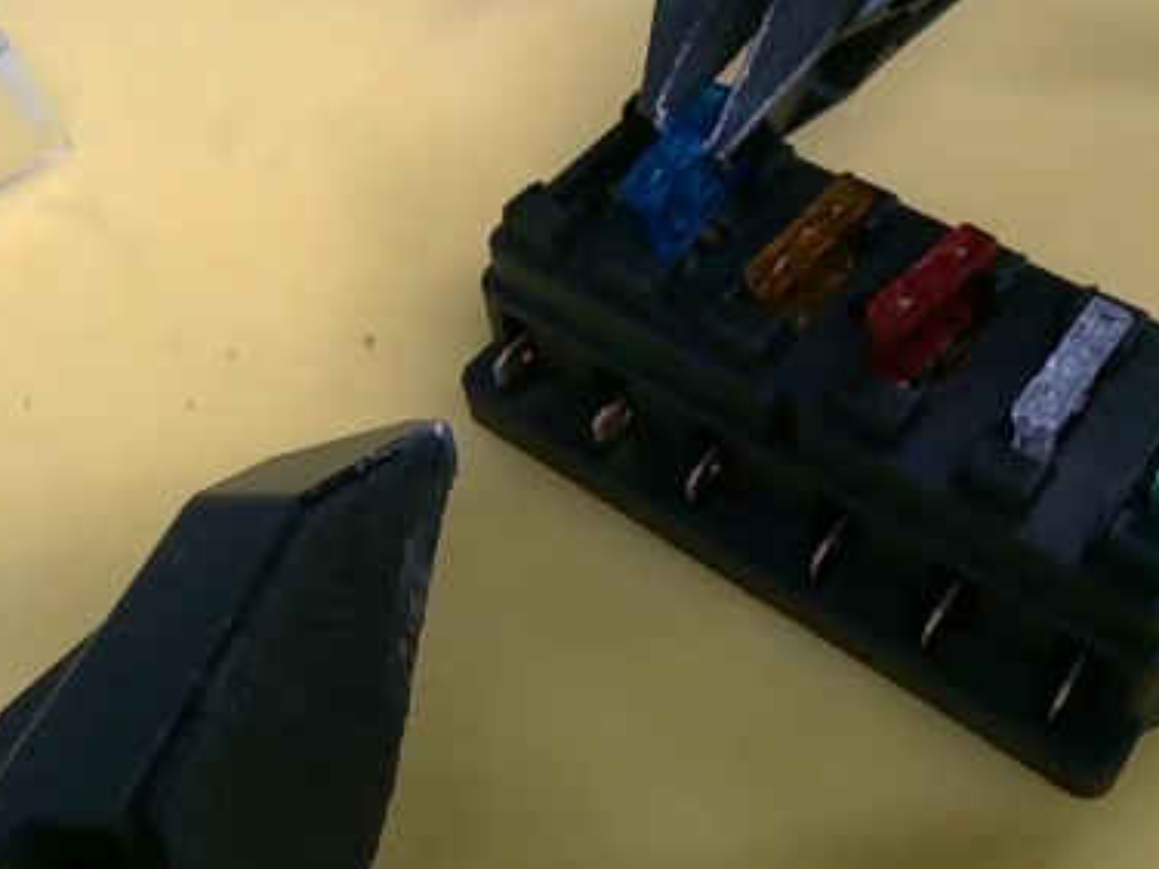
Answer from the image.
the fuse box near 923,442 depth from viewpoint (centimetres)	13.1
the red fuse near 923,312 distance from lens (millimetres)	134
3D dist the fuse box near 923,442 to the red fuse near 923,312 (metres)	0.014
